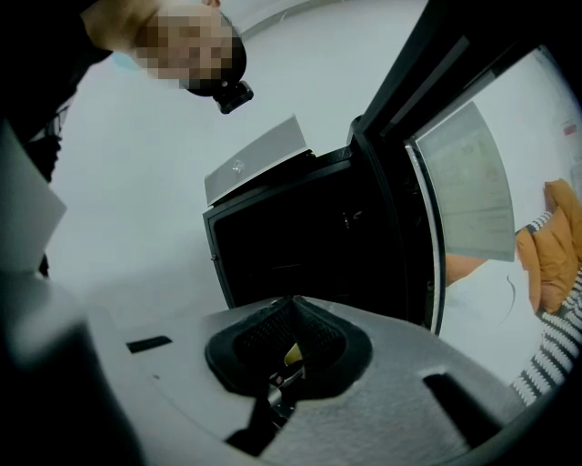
Distance of the spot at column 177, row 141 from the lens? Roughly is fine. Tell me briefly. Answer: Depth: 0.53m.
Would the spot at column 345, row 109 be more than 1m from the camera in this shot? True or false? Answer: false
In the actual world, the spot at column 386, row 195 is how far from the spot at column 177, row 141? Roughly is fine. Tell me briefly. Answer: Estimated: 0.93m.
dist the spot at column 221, row 149 to the spot at column 172, row 286? Roughly is fine. Tell me briefly. Answer: Roughly 0.72m in a straight line.
The spot at column 330, row 111 is how far from the camera? Roughly is fine. Tell me briefly. Answer: Close to 0.48m.
Estimate the extra distance from the camera to the spot at column 221, row 149 compared with the spot at column 386, row 195. Roughly is fine. Tell me briefly. Answer: 0.55m, approximately.
